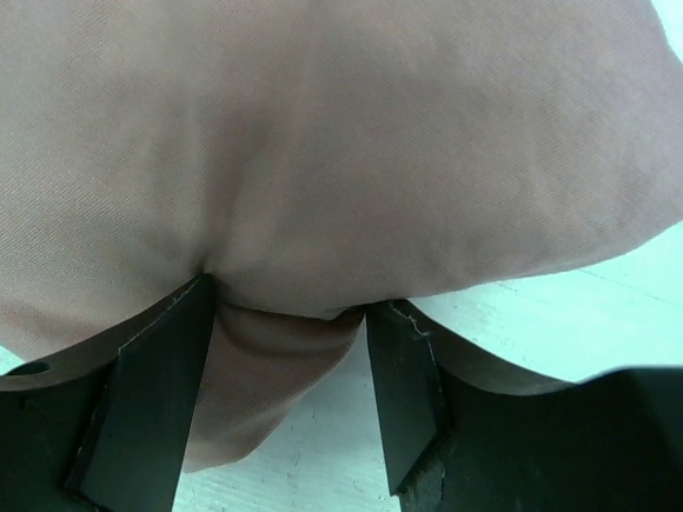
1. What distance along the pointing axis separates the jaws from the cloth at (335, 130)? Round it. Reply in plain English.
The cloth: 1 centimeter.
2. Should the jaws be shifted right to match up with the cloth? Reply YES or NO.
YES
